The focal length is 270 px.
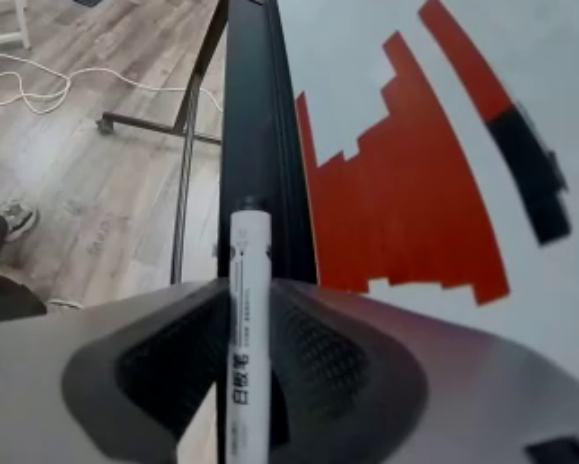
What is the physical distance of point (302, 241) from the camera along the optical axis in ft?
0.48

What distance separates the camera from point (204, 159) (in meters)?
1.04

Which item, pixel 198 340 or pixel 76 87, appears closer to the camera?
pixel 198 340

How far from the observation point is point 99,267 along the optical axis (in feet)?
2.52

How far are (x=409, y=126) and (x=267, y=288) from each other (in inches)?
3.44

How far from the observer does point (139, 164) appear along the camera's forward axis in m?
0.89

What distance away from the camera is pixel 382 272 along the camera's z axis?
0.336 feet

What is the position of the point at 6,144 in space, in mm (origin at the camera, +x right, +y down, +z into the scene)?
(-1021, -237, 634)

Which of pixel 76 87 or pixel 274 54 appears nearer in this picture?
pixel 274 54

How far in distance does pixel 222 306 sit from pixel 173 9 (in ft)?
5.83

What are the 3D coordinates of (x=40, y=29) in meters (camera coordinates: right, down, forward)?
(-1.205, -0.893, 0.717)

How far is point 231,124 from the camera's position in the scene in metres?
0.15

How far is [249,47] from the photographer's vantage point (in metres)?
0.17

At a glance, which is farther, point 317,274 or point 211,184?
point 211,184

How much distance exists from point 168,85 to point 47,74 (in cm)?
55.6

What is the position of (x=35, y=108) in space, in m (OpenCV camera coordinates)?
(-0.991, -0.412, 0.699)

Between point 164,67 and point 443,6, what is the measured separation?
134.3cm

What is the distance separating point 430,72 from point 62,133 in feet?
3.78

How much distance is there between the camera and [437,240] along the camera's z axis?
0.274 feet

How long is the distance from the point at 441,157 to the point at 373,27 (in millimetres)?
74

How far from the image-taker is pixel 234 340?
11.8 centimetres

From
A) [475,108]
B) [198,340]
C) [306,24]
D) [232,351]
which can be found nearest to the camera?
[475,108]

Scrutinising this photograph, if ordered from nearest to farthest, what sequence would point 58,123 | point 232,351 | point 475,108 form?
point 475,108 → point 232,351 → point 58,123
